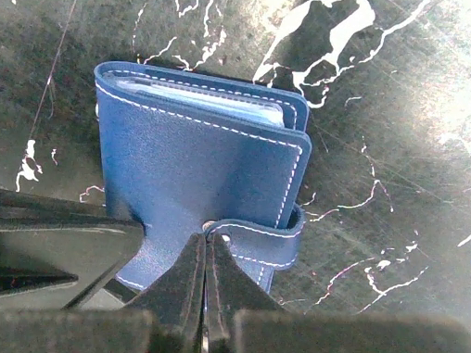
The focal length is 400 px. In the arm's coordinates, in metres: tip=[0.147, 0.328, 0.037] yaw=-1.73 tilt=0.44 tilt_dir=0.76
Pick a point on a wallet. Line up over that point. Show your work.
Wallet: pixel (206, 143)
Going straight down, the gripper lands at: (214, 223)
Error right in the image ≈ -0.003 m
Error up in the image ≈ 0.036 m
Image right, in the arm's axes = (cos(yaw), sin(yaw)) = (cos(-1.73), sin(-1.73)) = (-0.159, -0.987)
Image up, in the arm's axes = (-sin(yaw), cos(yaw)) = (0.987, -0.159)
Move = error right * image right + error up * image up = -0.003 * (-0.159, -0.987) + 0.036 * (0.987, -0.159) = (0.036, -0.003) m
Target = tip + move = (0.147, 0.328) + (0.036, -0.003) = (0.183, 0.325) m
Length of the move = sqrt(0.036^2 + (-0.003)^2) = 0.036 m
Lined up to begin with (within 0.02 m)? 0.036 >= 0.02, so no
